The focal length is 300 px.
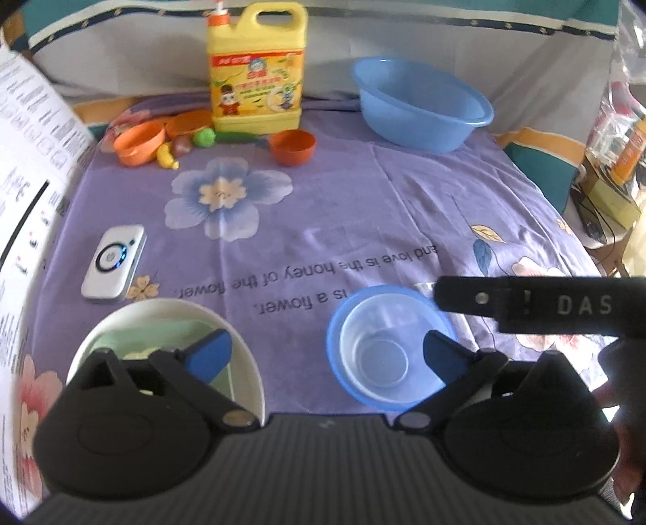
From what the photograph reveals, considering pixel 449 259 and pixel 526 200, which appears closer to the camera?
pixel 449 259

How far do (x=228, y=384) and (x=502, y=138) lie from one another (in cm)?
78.2

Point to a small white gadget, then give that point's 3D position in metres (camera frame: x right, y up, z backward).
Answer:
[113,263], at (-0.229, -0.003, -0.266)

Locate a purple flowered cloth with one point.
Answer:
(363, 194)

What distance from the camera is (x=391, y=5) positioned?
16.19 inches

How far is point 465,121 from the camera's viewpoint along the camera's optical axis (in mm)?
385

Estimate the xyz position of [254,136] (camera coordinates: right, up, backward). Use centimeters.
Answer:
(-11.5, 20.0, -44.8)

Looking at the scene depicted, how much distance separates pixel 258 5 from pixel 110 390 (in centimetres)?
47.5

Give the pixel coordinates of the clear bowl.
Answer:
[378, 355]

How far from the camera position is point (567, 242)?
1.267ft

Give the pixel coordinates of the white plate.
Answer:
[238,341]

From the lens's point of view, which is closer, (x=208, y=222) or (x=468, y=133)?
(x=208, y=222)

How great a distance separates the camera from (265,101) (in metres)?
0.421

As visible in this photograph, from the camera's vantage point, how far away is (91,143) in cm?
46.7

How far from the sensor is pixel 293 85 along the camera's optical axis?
1.360ft

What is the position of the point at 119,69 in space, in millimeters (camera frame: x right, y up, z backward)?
(-393, 363, -383)

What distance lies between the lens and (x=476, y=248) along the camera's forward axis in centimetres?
33.8

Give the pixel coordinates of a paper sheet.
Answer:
(28, 162)

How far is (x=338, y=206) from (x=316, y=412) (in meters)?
0.242

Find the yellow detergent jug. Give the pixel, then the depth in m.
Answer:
(256, 69), 0.373 m

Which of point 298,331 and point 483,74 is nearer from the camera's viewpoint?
point 298,331

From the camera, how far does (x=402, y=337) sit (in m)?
0.267

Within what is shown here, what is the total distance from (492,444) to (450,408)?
1.7cm
